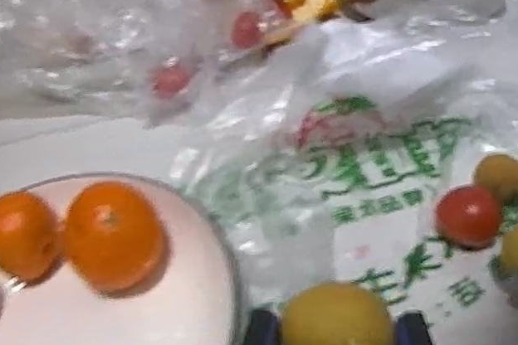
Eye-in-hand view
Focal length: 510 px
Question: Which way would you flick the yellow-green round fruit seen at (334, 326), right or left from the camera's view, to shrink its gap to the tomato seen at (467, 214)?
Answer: right

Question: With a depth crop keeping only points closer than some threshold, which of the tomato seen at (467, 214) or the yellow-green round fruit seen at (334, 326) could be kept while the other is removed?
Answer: the yellow-green round fruit

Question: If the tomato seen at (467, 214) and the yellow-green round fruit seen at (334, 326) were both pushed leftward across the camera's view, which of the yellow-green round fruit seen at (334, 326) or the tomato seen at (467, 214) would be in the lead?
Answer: the yellow-green round fruit

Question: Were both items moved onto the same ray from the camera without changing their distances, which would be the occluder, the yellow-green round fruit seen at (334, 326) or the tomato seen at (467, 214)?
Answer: the yellow-green round fruit

